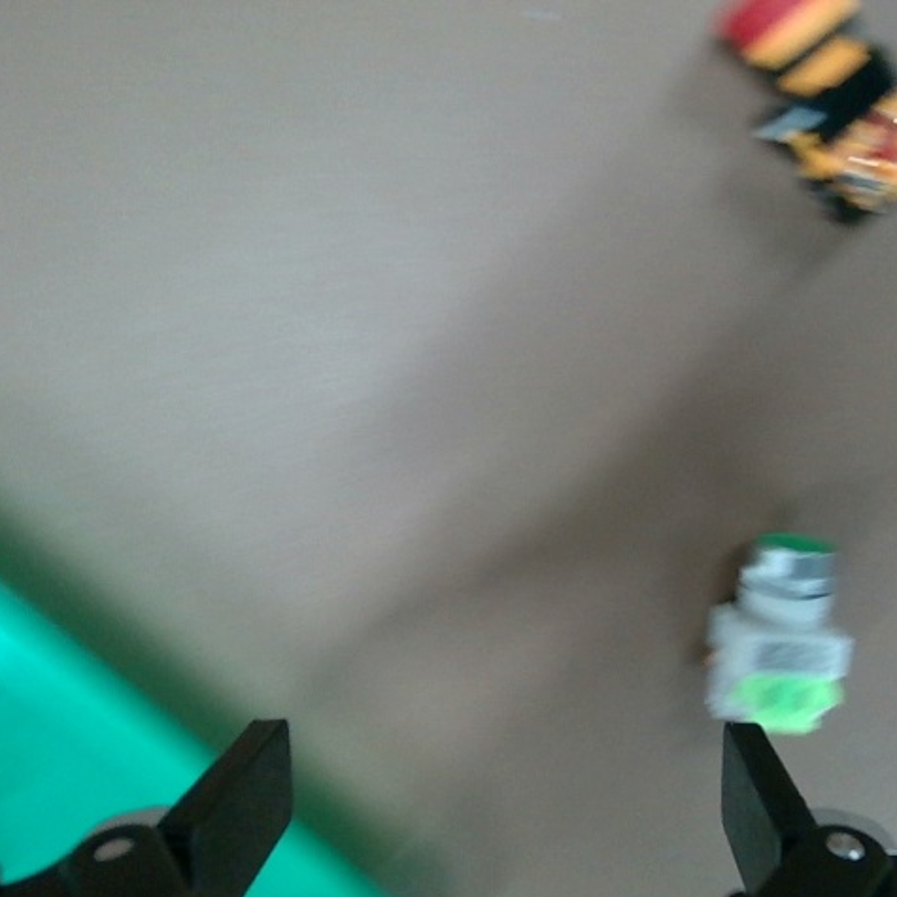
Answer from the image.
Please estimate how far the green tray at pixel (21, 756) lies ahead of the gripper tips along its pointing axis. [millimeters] 76 mm.
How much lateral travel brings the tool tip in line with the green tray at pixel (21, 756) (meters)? 0.169 m to the left.
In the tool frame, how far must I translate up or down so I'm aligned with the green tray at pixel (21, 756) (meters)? 0.044 m down.
